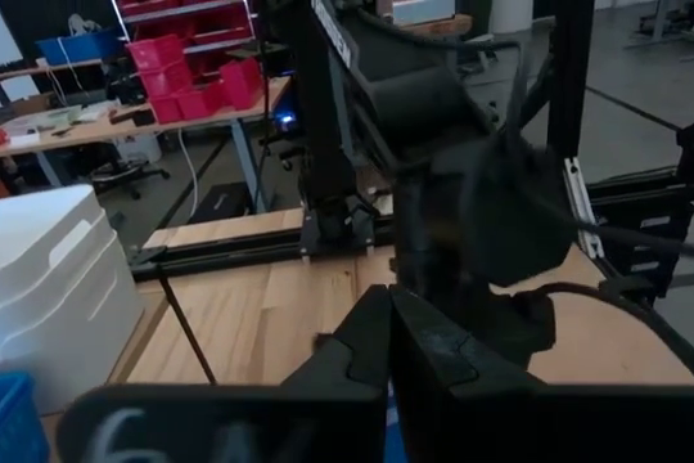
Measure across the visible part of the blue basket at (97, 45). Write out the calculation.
Actual size: about 62.8 cm
Edges: (44, 54), (119, 41)
Apparent size = sqrt((119 - 44)^2 + (54 - 41)^2) = 76 px
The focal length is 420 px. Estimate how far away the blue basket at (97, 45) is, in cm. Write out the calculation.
Depth = focal length * actual size / apparent size = 420 * 62.8 / 76 = 347.1 cm
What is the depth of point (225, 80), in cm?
203.1
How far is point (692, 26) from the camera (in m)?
4.75
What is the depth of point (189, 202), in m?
3.08
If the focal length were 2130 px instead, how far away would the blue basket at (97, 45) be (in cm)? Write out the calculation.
Depth = focal length * actual size / apparent size = 2130 * 62.8 / 76 = 1760.1 cm
